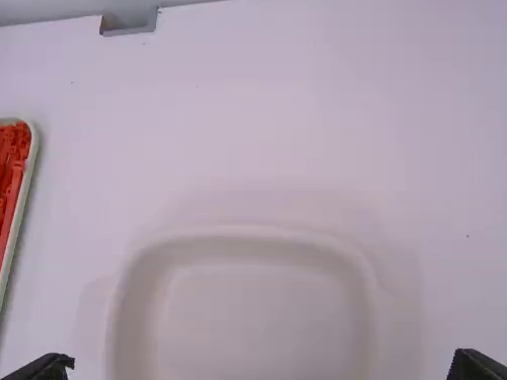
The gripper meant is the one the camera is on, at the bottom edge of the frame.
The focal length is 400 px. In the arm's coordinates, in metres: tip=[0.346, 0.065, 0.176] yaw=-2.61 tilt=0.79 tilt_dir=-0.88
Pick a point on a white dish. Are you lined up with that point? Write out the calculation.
White dish: pixel (248, 325)
Going straight down, the gripper lands at: (308, 367)
Error right in the picture: about -0.044 m
Error up in the picture: about 0.029 m
Picture right, in the arm's axes = (cos(yaw), sin(yaw)) = (cos(-2.61), sin(-2.61)) = (-0.862, -0.507)
Picture up, in the arm's axes = (-sin(yaw), cos(yaw)) = (0.507, -0.862)
Move = error right * picture right + error up * picture up = -0.044 * (-0.862, -0.507) + 0.029 * (0.507, -0.862) = (0.053, -0.003) m
Target = tip + move = (0.346, 0.065) + (0.053, -0.003) = (0.399, 0.062) m
Distance to move = sqrt(0.053^2 + (-0.003)^2) = 0.053 m
Lined up (within 0.02 m)? 0.053 >= 0.02, so no
